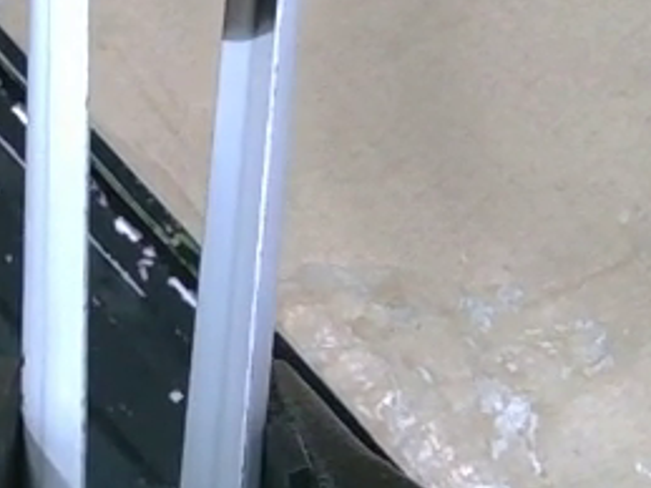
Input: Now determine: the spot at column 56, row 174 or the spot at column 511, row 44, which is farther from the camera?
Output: the spot at column 511, row 44
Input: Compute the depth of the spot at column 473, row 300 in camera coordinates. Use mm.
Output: 257 mm
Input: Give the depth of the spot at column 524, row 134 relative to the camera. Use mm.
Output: 249 mm
